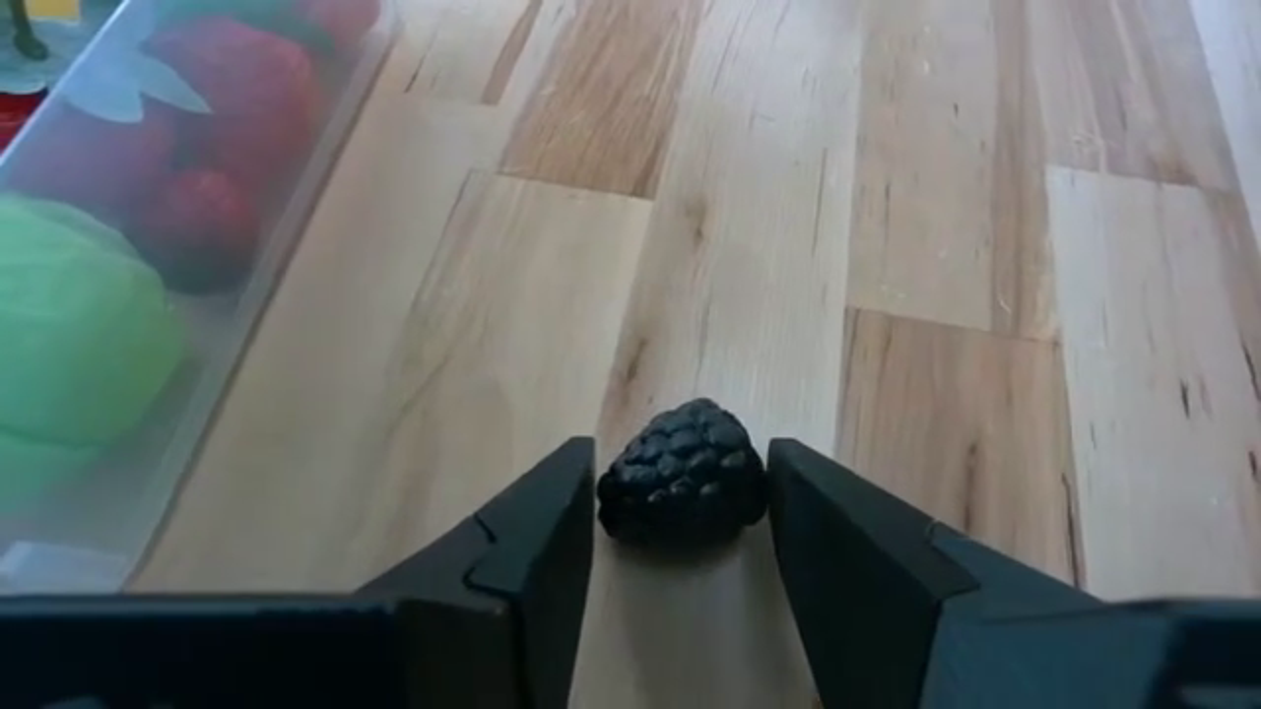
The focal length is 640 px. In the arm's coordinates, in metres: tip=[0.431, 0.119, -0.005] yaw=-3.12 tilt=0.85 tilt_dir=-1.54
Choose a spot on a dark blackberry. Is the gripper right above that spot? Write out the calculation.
Dark blackberry: at (680, 491)
Going straight down, the gripper lands at: (694, 472)
Offset right in the image ~ -0.003 m
Offset up in the image ~ -0.006 m
Image right, in the arm's axes = (cos(yaw), sin(yaw)) = (cos(-3.12), sin(-3.12)) = (-1.000, -0.022)
Image up, in the arm's axes = (-sin(yaw), cos(yaw)) = (0.022, -1.000)
Move = offset right * image right + offset up * image up = -0.003 * (-1.000, -0.022) + (-0.006) * (0.022, -1.000) = (0.003, 0.006) m
Goal = tip + move = (0.431, 0.119) + (0.003, 0.006) = (0.434, 0.125) m
Distance to move = sqrt(0.003**2 + 0.006**2) = 0.007 m
Lined up (within 0.02 m)? 0.007 < 0.02, so yes
